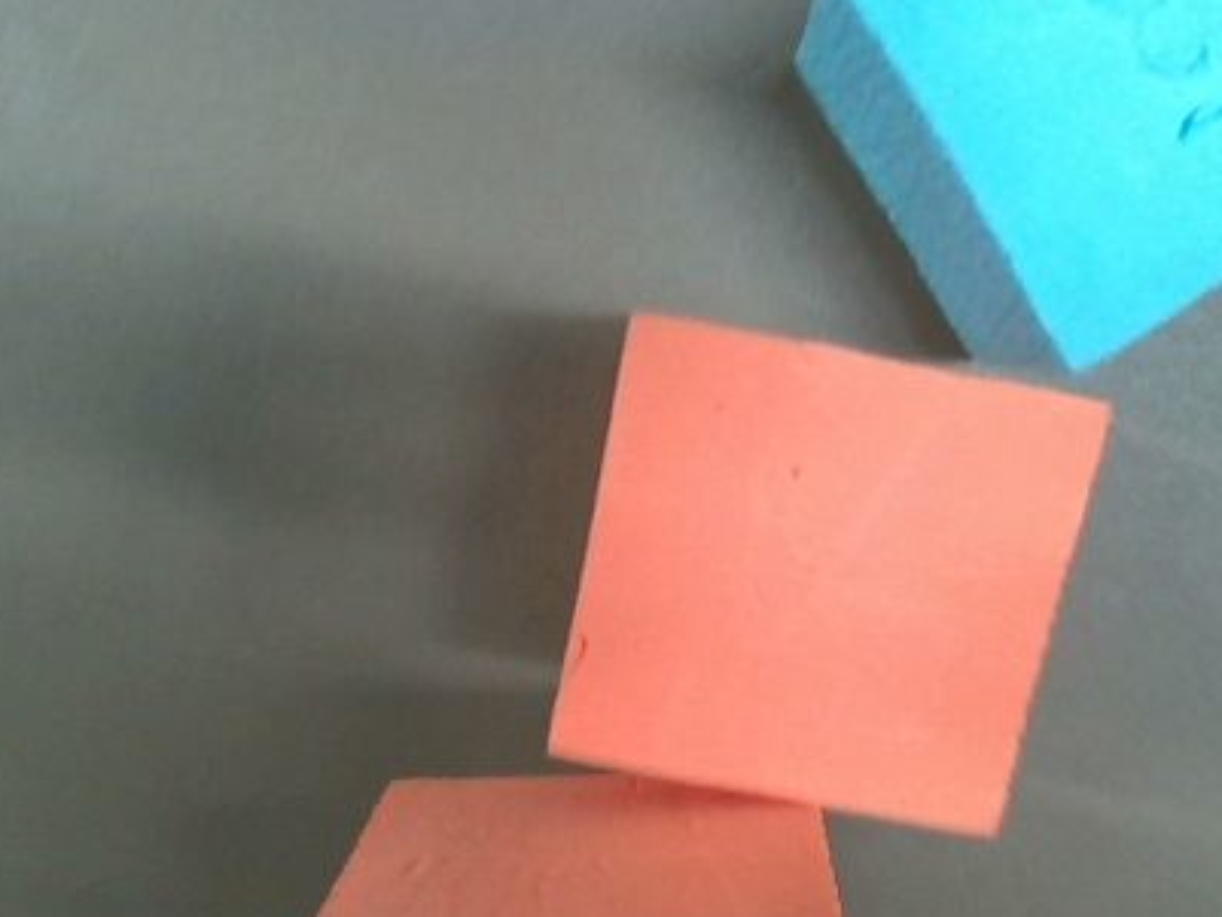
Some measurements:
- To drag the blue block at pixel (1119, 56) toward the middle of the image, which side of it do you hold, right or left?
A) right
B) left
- B)
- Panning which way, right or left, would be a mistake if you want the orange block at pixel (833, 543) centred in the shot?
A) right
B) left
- B)
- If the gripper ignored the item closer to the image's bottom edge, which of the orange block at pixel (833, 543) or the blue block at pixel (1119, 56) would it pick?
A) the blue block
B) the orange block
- A)
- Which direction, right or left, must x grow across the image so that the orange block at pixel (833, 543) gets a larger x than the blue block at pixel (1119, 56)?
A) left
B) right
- A)
